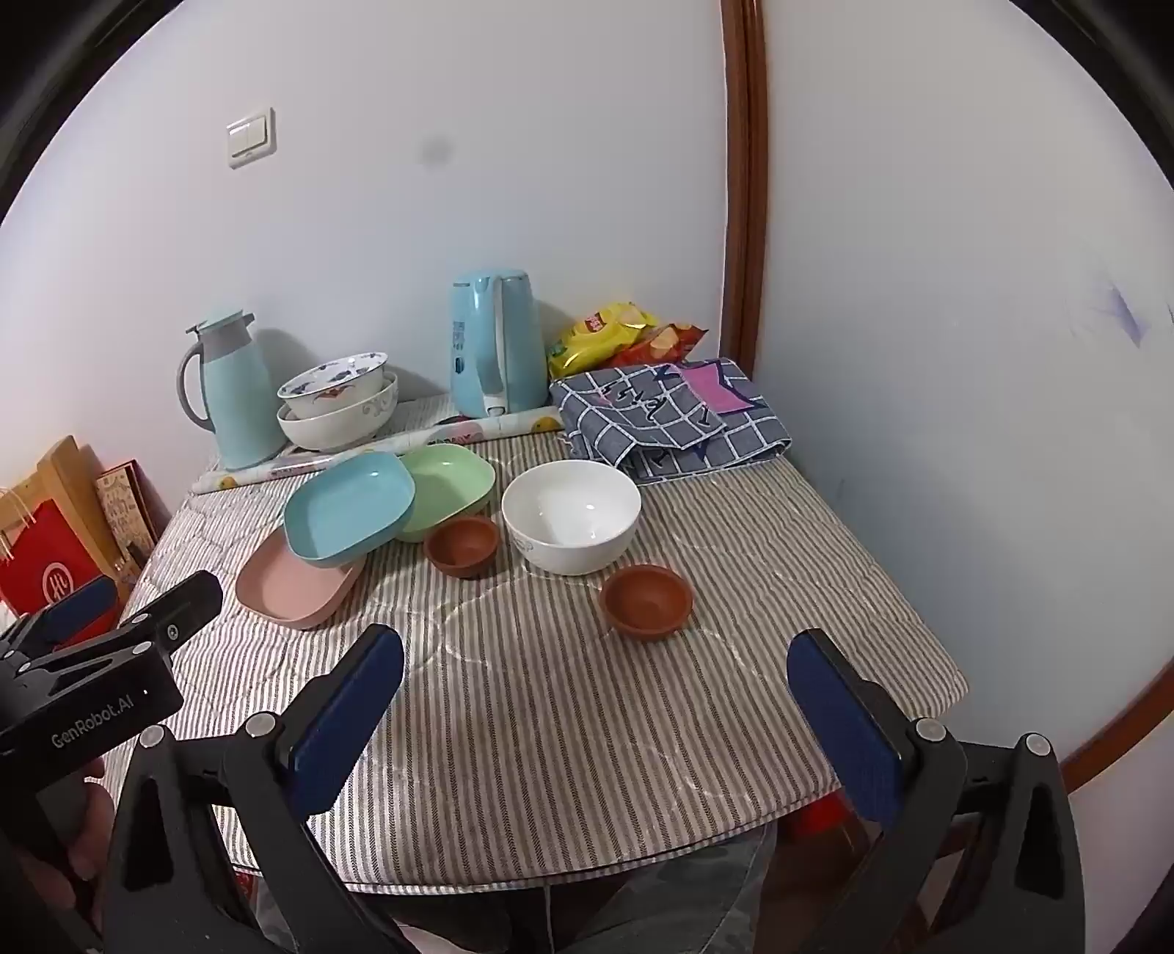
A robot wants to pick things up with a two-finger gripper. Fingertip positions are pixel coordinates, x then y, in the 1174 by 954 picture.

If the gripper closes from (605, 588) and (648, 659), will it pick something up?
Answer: No

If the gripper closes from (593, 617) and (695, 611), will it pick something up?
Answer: Yes

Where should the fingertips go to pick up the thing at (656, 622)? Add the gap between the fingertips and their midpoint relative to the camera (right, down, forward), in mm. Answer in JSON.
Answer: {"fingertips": [[591, 613], [698, 613]], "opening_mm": 89, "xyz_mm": [40, 93, 363]}

